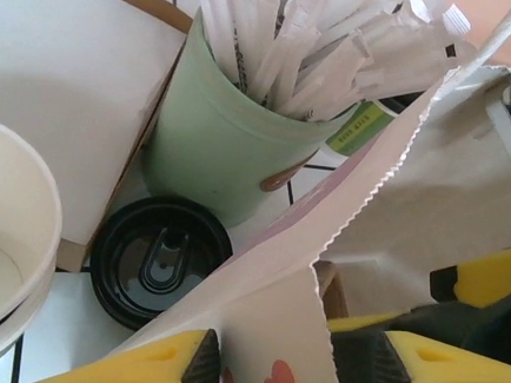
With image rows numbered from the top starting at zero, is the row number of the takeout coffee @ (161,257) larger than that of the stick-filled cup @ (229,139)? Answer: yes
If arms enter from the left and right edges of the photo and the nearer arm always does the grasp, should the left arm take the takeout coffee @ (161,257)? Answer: yes
